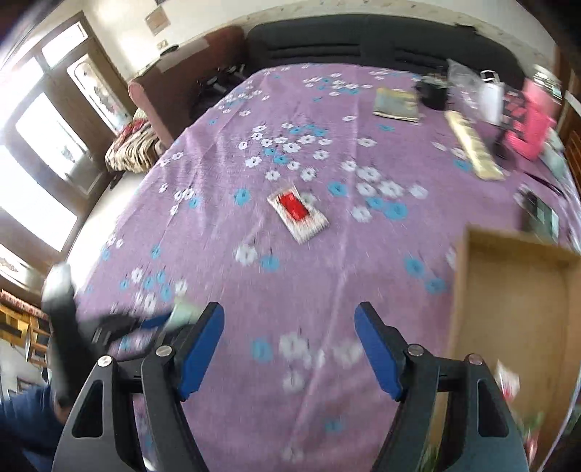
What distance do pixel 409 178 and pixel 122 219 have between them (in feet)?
1.598

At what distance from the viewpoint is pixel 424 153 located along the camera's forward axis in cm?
25.4

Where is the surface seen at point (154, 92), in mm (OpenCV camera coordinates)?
(-772, -878, 873)

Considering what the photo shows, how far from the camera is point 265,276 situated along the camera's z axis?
0.232 meters

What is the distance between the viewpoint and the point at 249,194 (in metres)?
0.291

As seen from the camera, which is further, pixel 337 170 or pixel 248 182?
pixel 248 182

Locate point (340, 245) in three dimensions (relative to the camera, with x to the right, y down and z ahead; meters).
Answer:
(0.052, 0.000, 0.228)

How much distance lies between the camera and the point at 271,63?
45.07 inches

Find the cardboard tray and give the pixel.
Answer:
(516, 312)

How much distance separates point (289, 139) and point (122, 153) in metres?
2.202

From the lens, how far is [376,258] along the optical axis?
0.695 ft

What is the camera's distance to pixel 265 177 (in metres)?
0.299

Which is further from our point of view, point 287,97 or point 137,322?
point 287,97

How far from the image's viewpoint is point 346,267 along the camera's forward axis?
0.708 ft

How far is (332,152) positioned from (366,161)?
5.0 cm

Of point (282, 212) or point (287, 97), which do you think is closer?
point (282, 212)

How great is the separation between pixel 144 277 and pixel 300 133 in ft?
1.067

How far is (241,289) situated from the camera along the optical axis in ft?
0.762

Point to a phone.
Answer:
(539, 214)
